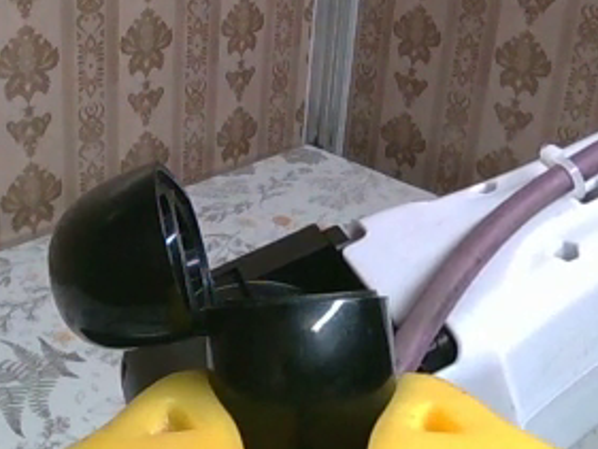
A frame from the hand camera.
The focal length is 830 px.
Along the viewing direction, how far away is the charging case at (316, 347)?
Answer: 8.5 cm
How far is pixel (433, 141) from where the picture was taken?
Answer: 101.7 cm
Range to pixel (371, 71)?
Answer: 104.9 cm
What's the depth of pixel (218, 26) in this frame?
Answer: 92.0 cm
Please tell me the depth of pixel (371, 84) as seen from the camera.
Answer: 105.5 cm
